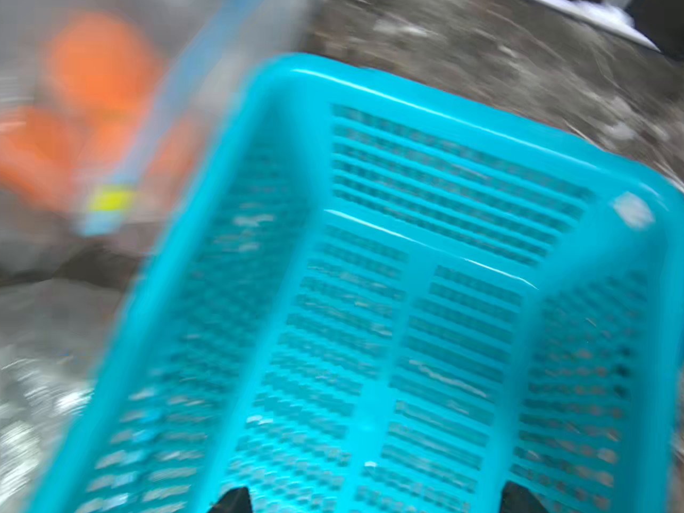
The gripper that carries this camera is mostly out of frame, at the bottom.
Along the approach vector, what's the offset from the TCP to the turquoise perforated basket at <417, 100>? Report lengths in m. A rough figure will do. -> 0.18 m.
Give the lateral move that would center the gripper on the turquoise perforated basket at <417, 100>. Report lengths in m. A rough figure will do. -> Right 0.03 m.
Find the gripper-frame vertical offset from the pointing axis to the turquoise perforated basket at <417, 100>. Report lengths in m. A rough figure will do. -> Up 0.09 m.
